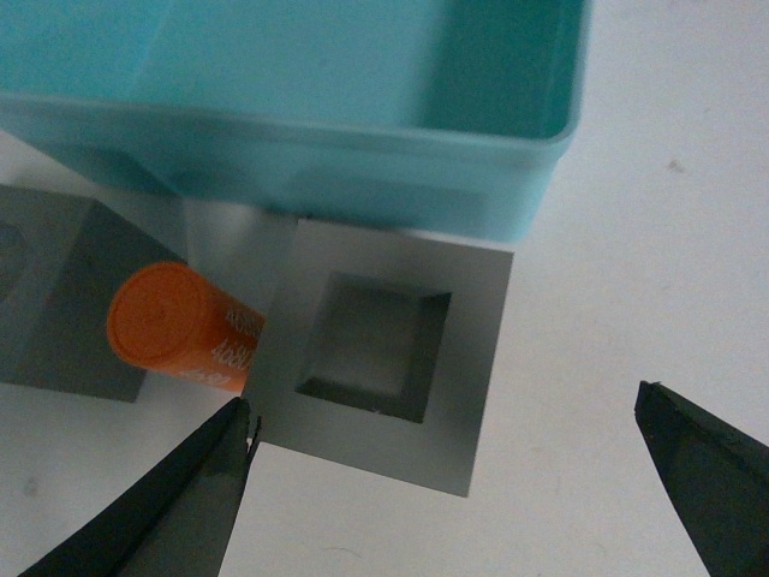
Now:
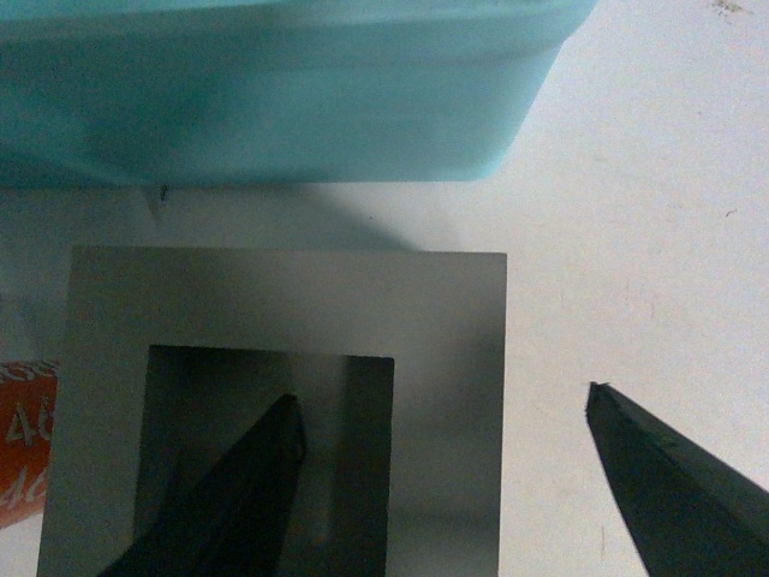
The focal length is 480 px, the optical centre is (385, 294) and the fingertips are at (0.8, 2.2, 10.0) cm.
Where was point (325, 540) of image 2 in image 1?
[397, 395]
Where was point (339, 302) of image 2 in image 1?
[430, 264]
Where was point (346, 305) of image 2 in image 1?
[434, 266]
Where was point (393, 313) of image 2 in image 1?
[456, 272]
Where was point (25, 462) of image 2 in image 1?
[241, 343]
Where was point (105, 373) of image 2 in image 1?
[307, 281]
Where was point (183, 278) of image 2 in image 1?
[350, 244]
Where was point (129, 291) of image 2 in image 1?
[324, 245]
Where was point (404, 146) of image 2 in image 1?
[466, 210]
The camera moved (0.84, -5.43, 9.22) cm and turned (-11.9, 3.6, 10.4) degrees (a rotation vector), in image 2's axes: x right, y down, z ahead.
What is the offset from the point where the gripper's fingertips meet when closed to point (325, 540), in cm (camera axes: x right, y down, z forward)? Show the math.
Match in image 1: (397, 395)
Lens distortion: small
Corrected for the turn = (397, 395) rotated by (11.9, -3.6, -10.4) degrees = (376, 293)
Parallax in y = 293 - 540 = -247 px
Pixels from centre = 293 - 294 = -1 px
Depth = (focal length * move down - pixels from centre * move ahead) / parallax = (480 * (-5.43) - (-1) * 9.22) / (-247) = (-2606.4 - (-9.22)) / (-247) = -2597.18 / (-247) = 10.5 cm
Right of the camera = (x - centre x) * depth / focal length = (325 - 385) * 10.5 / 480 = -1.3 cm
Down from the camera = (y - centre y) * depth / focal length = (540 - 294) * 10.5 / 480 = 5.4 cm
From the fingertips = (right, down, depth) - fingertips = (-1.3, 5.4, 10.5) - (0.8, 2.2, 10.0) = (-2.1, 3.2, 0.5) cm
Between the fingers? no
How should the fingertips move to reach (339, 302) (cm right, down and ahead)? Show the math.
Match in image 1: (430, 264)
Lens distortion: small
Corrected for the turn = (430, 264) rotated by (11.9, -3.6, -10.4) degrees = (385, 157)
Parallax in y = 157 - 302 = -145 px
Pixels from centre = 157 - 294 = -137 px
Depth = (focal length * move down - pixels from centre * move ahead) / parallax = (480 * (-5.43) - (-137) * 9.22) / (-145) = (-2606.4 - (-1263.14)) / (-145) = -1343.26 / (-145) = 9.3 cm
Right of the camera = (x - centre x) * depth / focal length = (339 - 385) * 9.3 / 480 = -0.9 cm
Down from the camera = (y - centre y) * depth / focal length = (302 - 294) * 9.3 / 480 = 0.2 cm
From the fingertips = (right, down, depth) - fingertips = (-0.9, 0.2, 9.3) - (0.8, 2.2, 10.0) = (-1.7, -2.0, -0.7) cm
Between the fingers? no
